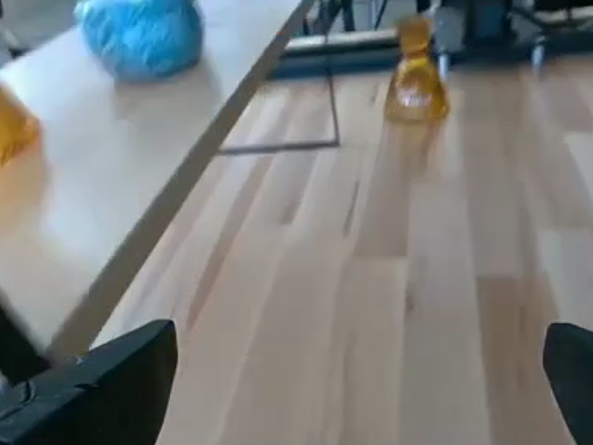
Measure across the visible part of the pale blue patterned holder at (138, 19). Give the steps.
Real size ≈ 5.8 cm
Opposite edges: (89, 45), (200, 17)
Apparent size = √((200 − 89)² + (45 − 17)²) = 114 px
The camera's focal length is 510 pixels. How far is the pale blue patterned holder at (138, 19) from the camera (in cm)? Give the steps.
Depth = focal length × real size / apparent size = 510 × 5.8 / 114 = 25.9 cm
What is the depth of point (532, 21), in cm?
61.0
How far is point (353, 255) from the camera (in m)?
0.366
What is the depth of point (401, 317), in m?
0.310
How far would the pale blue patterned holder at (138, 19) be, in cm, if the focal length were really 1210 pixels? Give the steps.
Depth = focal length × real size / apparent size = 1210 × 5.8 / 114 = 61.6 cm
